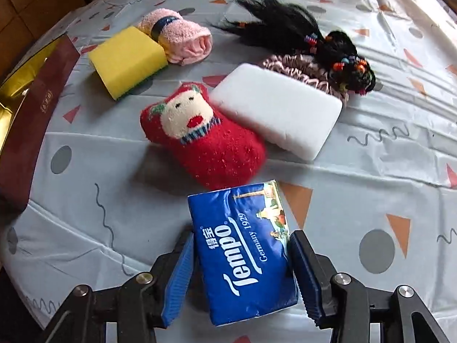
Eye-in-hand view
Tell me how wide the blue tissue pack is. I need it in centimeters. Answer: 4.5 cm
How long would a straight line from the black braided hairpiece located at (285, 29) to the blue tissue pack located at (240, 230) be (centimeters)? Answer: 19.8 cm
Is it the black braided hairpiece or the blue tissue pack that's closer to the camera? Answer: The blue tissue pack
